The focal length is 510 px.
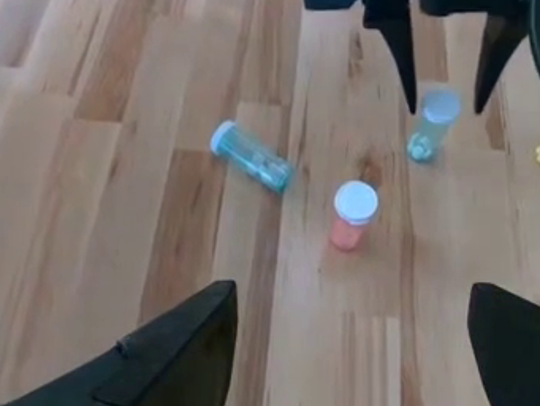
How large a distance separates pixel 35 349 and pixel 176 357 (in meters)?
0.310

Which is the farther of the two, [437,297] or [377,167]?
[377,167]

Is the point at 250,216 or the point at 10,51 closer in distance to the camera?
the point at 250,216

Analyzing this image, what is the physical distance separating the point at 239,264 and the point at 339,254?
7.2 cm

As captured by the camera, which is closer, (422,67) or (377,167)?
(377,167)

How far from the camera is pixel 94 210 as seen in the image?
383 millimetres

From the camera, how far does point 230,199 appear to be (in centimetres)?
38.7

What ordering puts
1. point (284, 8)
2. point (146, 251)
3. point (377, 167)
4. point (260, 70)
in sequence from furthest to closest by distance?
point (284, 8)
point (260, 70)
point (377, 167)
point (146, 251)

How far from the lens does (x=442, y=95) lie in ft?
1.165

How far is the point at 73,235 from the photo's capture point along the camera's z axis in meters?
0.375

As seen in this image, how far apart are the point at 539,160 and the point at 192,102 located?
0.943ft

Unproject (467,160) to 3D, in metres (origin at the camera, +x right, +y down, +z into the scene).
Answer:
(0.160, -0.034, 0.403)

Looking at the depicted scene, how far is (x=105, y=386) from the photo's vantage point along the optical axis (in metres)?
0.064

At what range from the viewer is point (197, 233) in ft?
1.230

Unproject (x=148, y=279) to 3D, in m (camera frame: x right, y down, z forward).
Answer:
(-0.083, 0.053, 0.360)

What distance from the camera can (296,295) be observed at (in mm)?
355

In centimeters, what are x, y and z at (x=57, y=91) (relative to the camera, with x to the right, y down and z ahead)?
(-16.9, -8.9, 43.1)

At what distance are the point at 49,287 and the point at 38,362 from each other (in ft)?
0.161

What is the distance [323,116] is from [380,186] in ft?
0.252

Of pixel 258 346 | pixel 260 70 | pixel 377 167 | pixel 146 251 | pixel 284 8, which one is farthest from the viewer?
pixel 284 8

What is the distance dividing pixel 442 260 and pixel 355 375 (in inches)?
4.16

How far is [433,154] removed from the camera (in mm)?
404

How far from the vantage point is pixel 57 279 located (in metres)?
0.360
